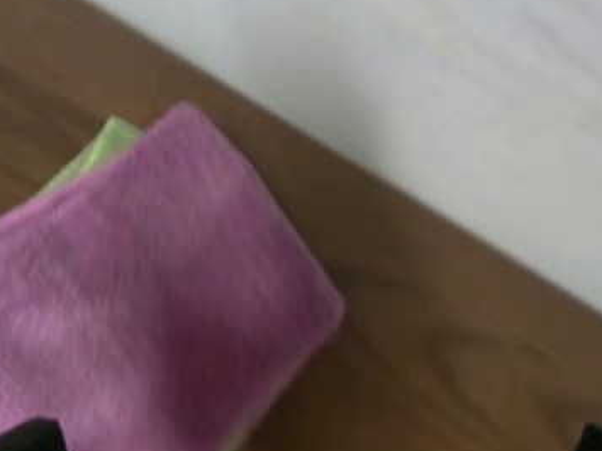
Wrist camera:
<question>how far is it pixel (143, 177) to pixel (22, 426)
A: 8.6cm
B: 16.6cm
C: 32.1cm</question>
<answer>B</answer>
<question>Kindly provide the distance between pixel (178, 436) and pixel (424, 222).
A: 25.2cm
B: 13.6cm</question>
<answer>A</answer>
<question>the depth at pixel (22, 426)?
A: 4.3cm
B: 17.5cm
C: 8.7cm</question>
<answer>C</answer>
<question>Give me the depth of pixel (424, 222).
A: 9.6cm
B: 19.9cm
C: 41.2cm
D: 4.6cm</question>
<answer>C</answer>
